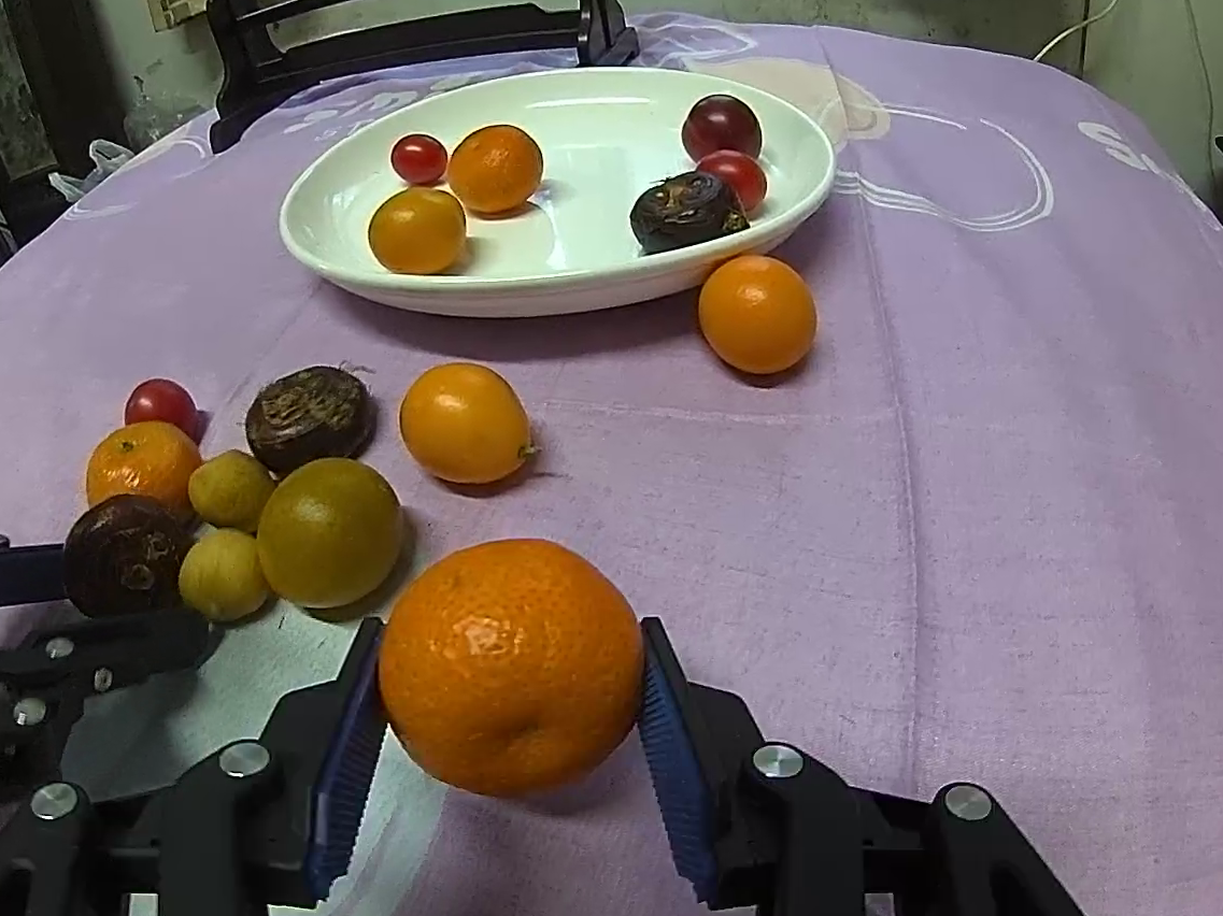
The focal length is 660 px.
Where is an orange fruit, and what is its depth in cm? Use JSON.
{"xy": [512, 648], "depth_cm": 9.5}
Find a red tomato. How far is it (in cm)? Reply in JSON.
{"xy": [734, 168], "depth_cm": 24.0}
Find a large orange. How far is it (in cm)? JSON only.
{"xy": [147, 459], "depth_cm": 18.9}
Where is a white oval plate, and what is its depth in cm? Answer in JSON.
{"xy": [608, 129], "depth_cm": 33.4}
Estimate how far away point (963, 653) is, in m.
0.129
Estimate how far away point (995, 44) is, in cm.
66.6
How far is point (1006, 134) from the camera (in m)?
0.276
